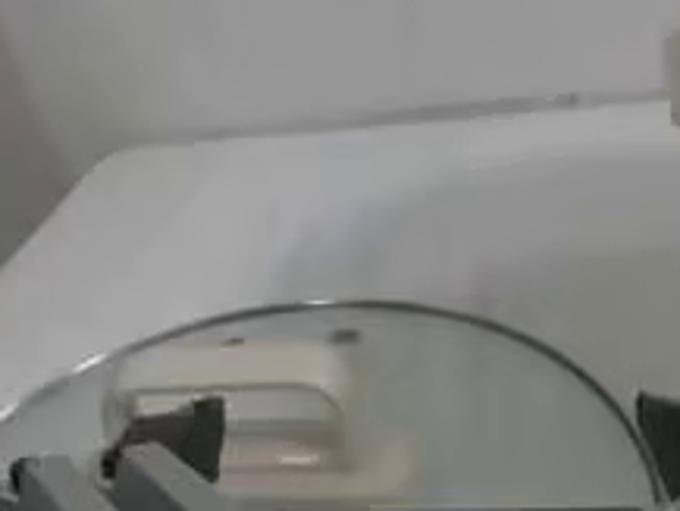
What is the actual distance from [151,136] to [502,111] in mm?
262

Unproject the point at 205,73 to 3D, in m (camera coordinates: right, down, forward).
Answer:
(-0.097, -0.132, 0.745)

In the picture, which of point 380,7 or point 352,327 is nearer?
point 352,327

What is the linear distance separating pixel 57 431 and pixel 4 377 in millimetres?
68

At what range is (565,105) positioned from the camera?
703mm

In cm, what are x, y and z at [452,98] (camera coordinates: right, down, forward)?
(8.0, -11.1, 72.1)

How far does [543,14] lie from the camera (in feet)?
2.237

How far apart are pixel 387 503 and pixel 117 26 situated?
1.580ft

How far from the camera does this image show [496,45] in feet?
2.288

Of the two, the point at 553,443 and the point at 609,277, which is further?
the point at 609,277

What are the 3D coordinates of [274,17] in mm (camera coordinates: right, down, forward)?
(-45, -166, 715)

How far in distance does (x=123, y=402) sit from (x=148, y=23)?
43.2 cm

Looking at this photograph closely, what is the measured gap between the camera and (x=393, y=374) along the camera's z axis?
17.73 inches

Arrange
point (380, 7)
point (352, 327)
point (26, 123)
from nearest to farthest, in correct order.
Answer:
point (352, 327) → point (380, 7) → point (26, 123)

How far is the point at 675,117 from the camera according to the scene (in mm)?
339

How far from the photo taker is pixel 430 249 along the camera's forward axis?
551mm

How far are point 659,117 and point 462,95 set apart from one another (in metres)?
0.137

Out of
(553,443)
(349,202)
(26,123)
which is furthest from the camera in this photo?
(26,123)

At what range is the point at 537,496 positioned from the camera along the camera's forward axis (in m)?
0.369

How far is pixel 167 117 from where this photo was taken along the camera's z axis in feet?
2.514

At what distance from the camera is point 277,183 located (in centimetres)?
66.7

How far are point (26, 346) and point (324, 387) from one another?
9.22 inches

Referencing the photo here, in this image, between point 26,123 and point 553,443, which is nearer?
point 553,443
